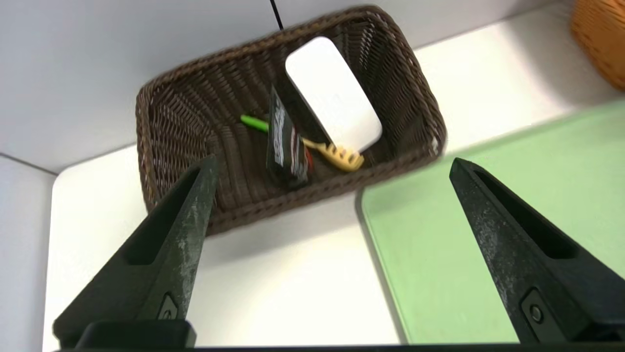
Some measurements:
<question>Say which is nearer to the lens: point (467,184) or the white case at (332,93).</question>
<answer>Point (467,184) is closer.</answer>
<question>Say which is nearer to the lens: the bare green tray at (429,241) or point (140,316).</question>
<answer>Point (140,316) is closer.</answer>
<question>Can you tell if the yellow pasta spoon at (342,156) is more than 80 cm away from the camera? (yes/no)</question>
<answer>no</answer>
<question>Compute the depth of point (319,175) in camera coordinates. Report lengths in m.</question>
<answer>0.389 m or so.</answer>
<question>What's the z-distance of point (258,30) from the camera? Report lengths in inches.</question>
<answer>I'd say 13.8 in.</answer>
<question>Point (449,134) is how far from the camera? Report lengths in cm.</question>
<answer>Somewhere near 39.1 cm.</answer>
